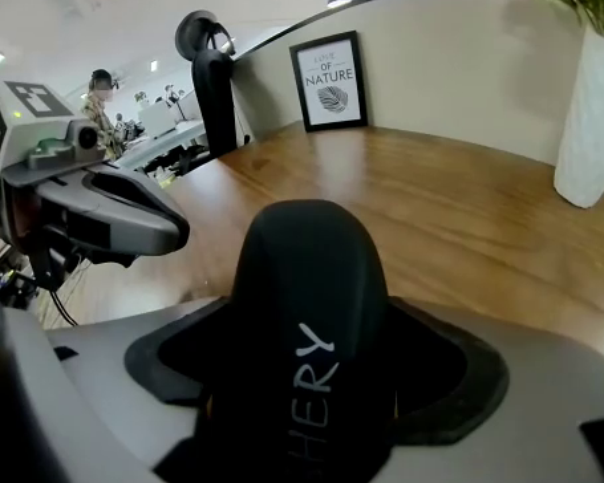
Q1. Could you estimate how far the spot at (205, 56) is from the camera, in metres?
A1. About 0.335 m.

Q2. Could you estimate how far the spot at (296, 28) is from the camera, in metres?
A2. About 0.327 m.

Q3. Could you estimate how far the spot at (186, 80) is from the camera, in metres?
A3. About 3.101 m.

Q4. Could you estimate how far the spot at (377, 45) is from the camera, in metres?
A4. About 0.244 m.

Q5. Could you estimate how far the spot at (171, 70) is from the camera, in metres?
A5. About 2.851 m.

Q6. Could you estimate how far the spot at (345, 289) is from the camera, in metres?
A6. About 0.085 m.

